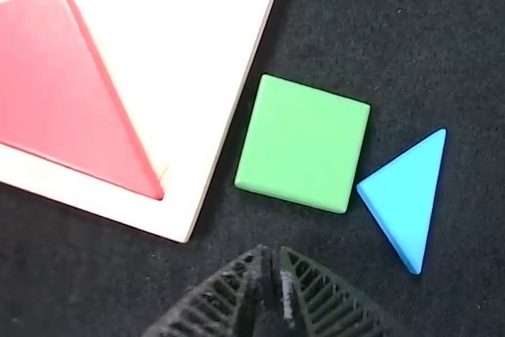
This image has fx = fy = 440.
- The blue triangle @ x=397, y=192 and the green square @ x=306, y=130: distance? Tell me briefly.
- My estimate is 0.036 m.
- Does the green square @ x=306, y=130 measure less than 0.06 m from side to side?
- Yes.
